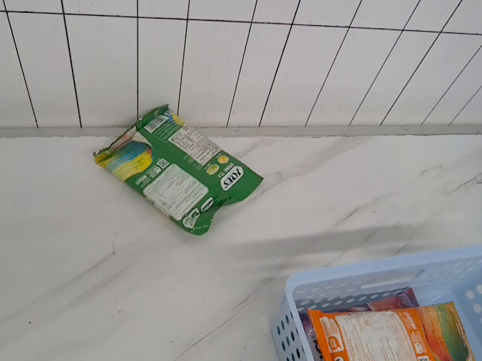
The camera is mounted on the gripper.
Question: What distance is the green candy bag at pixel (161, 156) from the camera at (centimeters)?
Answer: approx. 46.7 cm

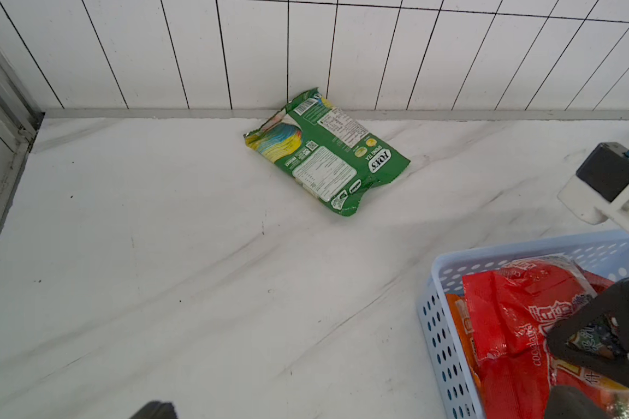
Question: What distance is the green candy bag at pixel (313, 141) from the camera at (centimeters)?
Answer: approx. 46.7 cm

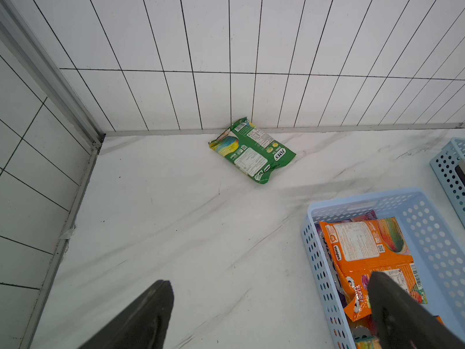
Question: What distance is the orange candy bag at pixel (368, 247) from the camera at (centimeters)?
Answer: approx. 32.7 cm

